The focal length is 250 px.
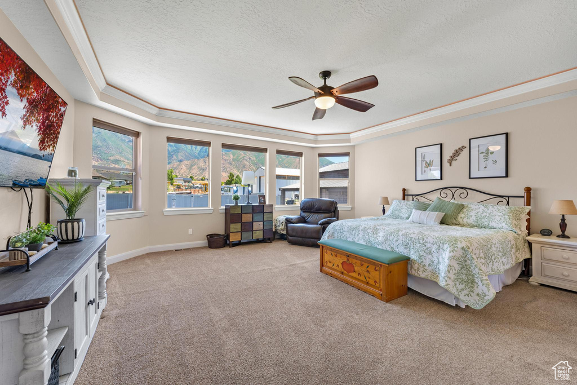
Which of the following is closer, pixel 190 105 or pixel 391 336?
pixel 391 336

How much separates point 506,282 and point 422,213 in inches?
49.8

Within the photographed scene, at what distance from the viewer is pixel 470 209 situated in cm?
368

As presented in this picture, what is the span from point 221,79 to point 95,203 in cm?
208

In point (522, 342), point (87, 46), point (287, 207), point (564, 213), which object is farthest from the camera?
point (287, 207)

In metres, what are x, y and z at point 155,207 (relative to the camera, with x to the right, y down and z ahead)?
(-2.53, 0.28, 4.71)

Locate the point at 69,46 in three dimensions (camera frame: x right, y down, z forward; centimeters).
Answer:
(-186, -124, 211)

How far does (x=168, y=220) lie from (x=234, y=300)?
113 inches

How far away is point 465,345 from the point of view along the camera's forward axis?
6.20 feet

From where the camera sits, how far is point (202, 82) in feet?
11.0

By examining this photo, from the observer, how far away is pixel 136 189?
14.8 feet

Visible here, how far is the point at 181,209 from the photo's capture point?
4.96m

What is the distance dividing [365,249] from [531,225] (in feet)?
8.25

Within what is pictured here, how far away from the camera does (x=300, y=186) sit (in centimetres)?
661

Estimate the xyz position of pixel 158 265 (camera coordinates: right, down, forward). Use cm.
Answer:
(-203, 113, 388)

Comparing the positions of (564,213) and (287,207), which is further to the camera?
(287,207)

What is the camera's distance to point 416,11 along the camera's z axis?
2029 mm

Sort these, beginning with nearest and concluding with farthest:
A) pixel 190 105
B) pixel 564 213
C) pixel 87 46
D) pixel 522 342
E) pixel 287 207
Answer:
pixel 522 342
pixel 87 46
pixel 564 213
pixel 190 105
pixel 287 207

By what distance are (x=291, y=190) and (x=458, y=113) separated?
3863 millimetres

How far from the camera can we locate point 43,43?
2.06 meters

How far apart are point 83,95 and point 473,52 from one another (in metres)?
4.59

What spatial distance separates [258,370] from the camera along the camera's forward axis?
1640mm

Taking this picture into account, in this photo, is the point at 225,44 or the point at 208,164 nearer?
the point at 225,44
